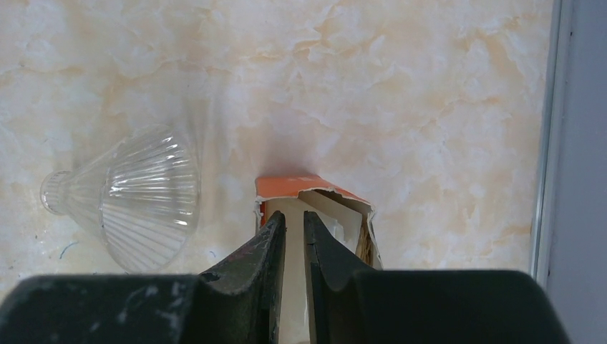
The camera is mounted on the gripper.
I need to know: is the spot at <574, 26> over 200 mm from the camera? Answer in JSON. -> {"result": true}
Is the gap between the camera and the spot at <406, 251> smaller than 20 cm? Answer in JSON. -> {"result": false}
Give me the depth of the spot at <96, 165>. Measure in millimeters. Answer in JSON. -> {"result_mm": 232}
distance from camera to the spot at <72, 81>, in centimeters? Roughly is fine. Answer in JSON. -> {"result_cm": 22}
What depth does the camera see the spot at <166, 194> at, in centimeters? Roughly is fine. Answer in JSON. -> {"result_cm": 24}
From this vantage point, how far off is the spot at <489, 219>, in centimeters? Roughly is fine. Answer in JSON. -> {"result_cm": 30}
